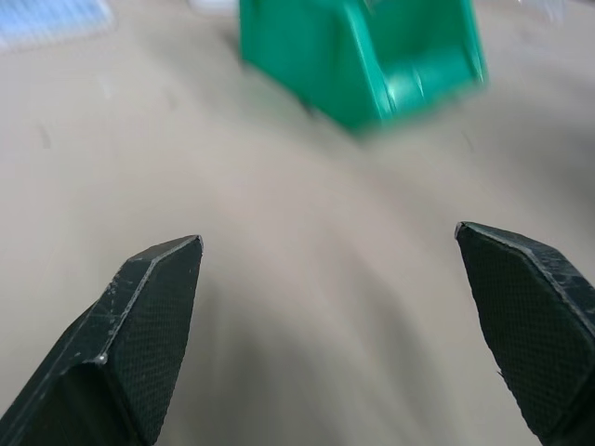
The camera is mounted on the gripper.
Camera-to-pixel column 359, row 379 range? Answer in a sentence.
Answer: It's roughly 13 centimetres from the lens.
how far apart pixel column 549, row 322 and pixel column 284, row 261
Answer in a sentence.
Answer: I get 11 centimetres.
Now determine: pixel column 283, row 288 or pixel column 523, row 401, which is farther from the camera? Answer in a sentence.
Answer: The more distant is pixel column 283, row 288.
Tell me if pixel column 549, row 322 is nearer to the camera than 3 centimetres. True or false?
Answer: false
Estimate the distance that separates pixel column 258, row 343 and pixel column 151, row 338. Tell me briefly.
Answer: About 7 centimetres.
camera to pixel column 151, row 338 distance pls
Tell me briefly.
Answer: Depth: 7 centimetres.
What's the 3D distance pixel column 283, row 288 to pixel column 523, row 401? Tell me briefly.
Answer: Roughly 10 centimetres in a straight line.
